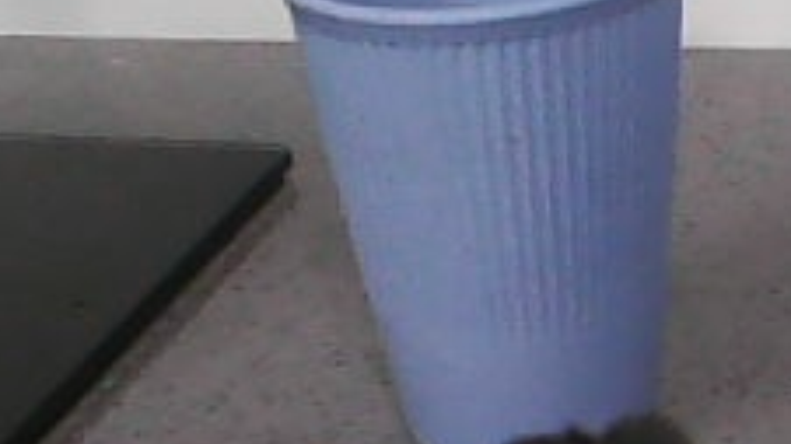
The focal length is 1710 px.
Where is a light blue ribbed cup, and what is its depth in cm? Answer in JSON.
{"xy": [491, 36], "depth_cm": 30.5}
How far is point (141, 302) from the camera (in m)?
0.429
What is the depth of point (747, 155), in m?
0.498
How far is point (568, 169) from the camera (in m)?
0.321
